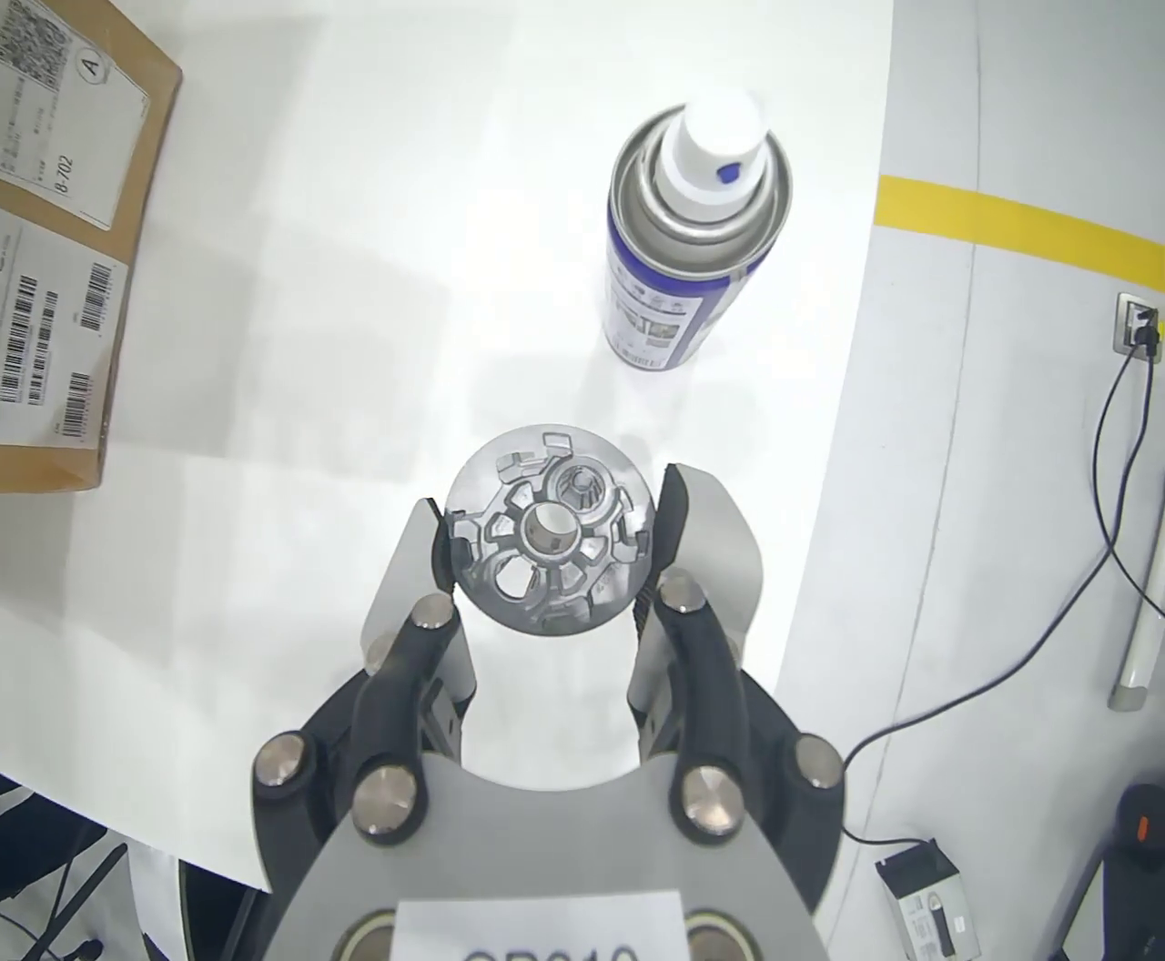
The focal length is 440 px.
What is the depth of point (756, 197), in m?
0.09
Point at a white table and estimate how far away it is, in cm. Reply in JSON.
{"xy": [364, 226], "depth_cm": 20.5}
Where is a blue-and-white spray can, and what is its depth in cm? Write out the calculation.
Location: (676, 273)
Edges: (608, 228), (779, 233)
Size in the image = √((779 - 608)² + (233 - 228)²) = 171 px
True size ≈ 3.9 cm
Distance = focal length · true size / size in the image = 440 · 3.9 / 171 = 10.0 cm
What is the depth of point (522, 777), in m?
0.21
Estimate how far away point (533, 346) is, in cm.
20.0
